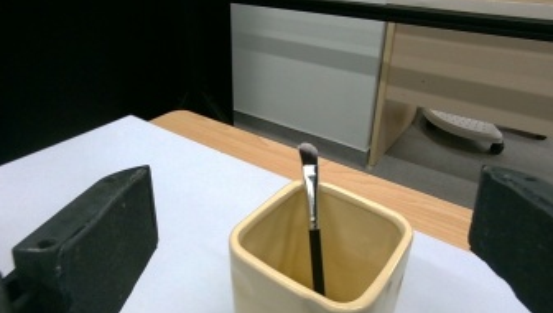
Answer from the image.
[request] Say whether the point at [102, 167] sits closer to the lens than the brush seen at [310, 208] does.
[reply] No.
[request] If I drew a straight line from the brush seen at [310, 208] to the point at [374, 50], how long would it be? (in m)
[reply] Approx. 1.253 m.
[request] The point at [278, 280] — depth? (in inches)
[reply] Approx. 6.4 in.
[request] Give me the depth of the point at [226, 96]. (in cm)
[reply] Approx. 171.1 cm.
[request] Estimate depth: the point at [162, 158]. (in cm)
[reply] Approx. 46.7 cm.
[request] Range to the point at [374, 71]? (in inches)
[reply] Approx. 54.3 in.
